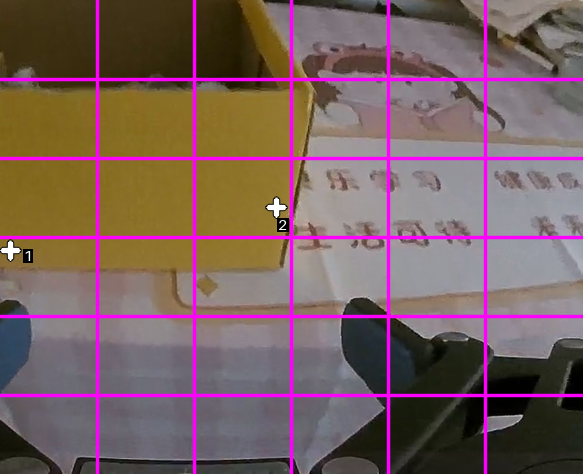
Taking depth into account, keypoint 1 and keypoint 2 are 6.0 in apart.
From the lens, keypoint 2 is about 12.2 in away.
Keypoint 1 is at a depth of 11.4 in.
